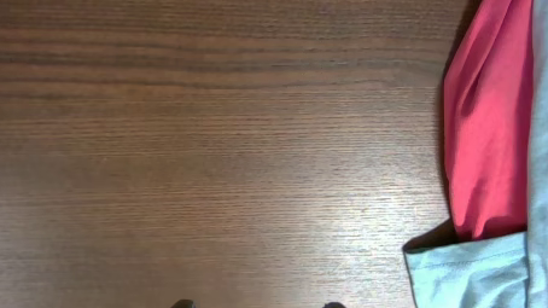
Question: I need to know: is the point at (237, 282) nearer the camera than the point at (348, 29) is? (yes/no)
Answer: no

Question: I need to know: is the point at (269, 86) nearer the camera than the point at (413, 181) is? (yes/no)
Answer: yes

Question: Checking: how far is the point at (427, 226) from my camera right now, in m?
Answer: 0.281

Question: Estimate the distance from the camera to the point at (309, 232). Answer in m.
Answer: 0.271

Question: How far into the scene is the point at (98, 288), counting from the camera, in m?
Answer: 0.267

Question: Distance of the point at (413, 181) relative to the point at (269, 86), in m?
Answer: 0.118

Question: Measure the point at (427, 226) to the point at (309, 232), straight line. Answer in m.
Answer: 0.086

